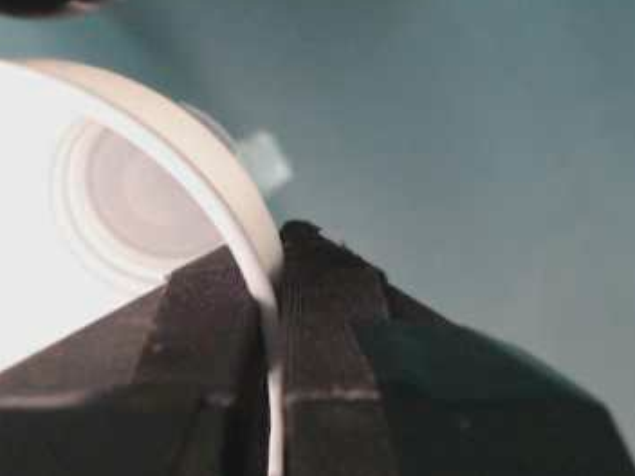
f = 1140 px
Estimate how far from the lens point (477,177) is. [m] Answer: The camera is 0.319 m from point (477,177).
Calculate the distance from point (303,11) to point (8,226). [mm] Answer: Roughly 167 mm in a straight line.
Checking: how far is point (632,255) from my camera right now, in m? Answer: I'd say 0.322 m.
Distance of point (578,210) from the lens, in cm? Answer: I'd estimate 31.9 cm.
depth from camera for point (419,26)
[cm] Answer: 30.6 cm or so.
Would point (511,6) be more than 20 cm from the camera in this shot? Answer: yes
